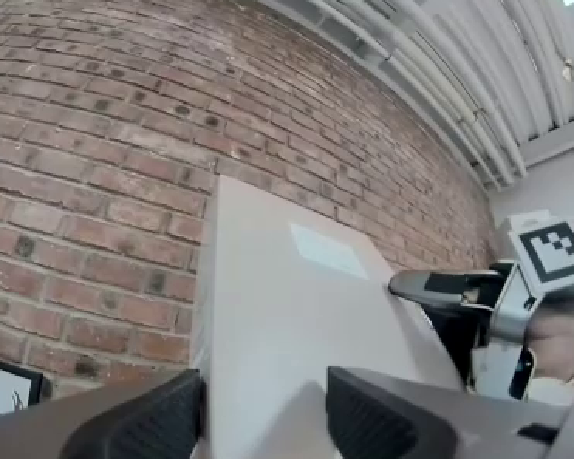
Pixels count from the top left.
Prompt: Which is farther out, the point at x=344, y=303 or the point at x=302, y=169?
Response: Farther: the point at x=302, y=169

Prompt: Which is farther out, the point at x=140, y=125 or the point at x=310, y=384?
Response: Farther: the point at x=140, y=125

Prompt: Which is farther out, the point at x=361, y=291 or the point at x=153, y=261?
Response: Farther: the point at x=153, y=261

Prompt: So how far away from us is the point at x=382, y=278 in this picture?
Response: About 19.4 cm from the camera.

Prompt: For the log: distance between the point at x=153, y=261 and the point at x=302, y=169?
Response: My estimate is 47.8 cm.

